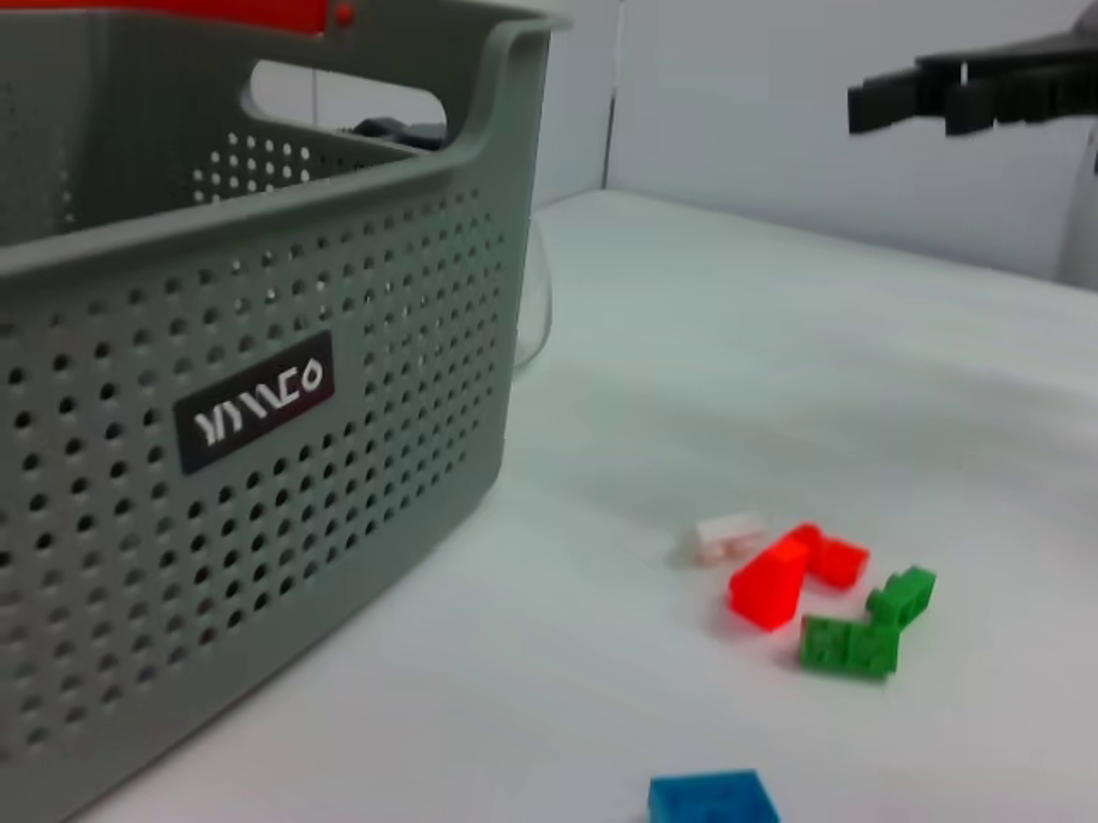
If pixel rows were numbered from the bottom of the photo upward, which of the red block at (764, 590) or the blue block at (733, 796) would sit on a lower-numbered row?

the blue block

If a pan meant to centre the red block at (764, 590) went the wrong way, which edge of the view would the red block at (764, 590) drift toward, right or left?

right

